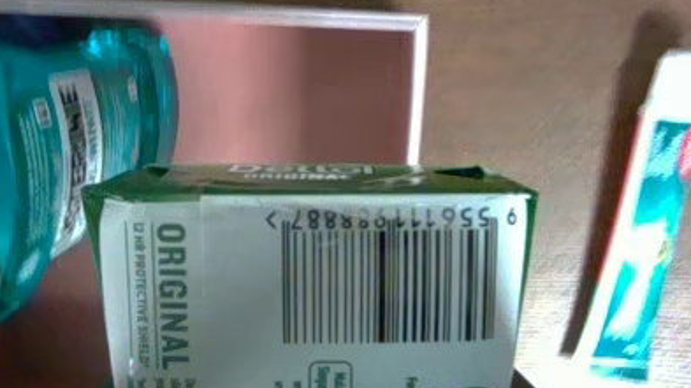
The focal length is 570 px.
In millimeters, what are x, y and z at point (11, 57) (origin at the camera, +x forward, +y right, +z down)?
(144, -90, -37)

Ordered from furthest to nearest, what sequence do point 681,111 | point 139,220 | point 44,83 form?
point 681,111, point 44,83, point 139,220

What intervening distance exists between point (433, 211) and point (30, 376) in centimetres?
29.2

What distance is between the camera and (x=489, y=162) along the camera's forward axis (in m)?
0.25

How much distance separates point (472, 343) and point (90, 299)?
0.836 ft

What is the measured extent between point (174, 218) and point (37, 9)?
0.13 metres

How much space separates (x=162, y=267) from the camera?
2.62 inches

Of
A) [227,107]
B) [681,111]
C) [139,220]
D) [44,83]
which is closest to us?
[139,220]

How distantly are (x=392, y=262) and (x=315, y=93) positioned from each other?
0.19 m

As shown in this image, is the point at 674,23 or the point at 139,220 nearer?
the point at 139,220

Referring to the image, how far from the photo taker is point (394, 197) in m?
0.07

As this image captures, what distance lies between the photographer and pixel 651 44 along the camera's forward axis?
0.24m

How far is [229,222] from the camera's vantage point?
0.07 metres

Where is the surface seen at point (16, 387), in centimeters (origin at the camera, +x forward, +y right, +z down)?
(27.6, -16.6, 9.8)

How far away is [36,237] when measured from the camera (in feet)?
0.48

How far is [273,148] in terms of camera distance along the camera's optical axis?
0.25m

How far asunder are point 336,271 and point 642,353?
0.24m

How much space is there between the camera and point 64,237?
0.17 m

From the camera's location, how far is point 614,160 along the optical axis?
0.25 metres

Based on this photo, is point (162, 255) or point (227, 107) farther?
point (227, 107)

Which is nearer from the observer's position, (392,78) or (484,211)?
(484,211)

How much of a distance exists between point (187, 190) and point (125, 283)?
13mm

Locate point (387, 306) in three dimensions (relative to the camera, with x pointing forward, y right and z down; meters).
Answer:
(0.069, 0.005, 0.013)
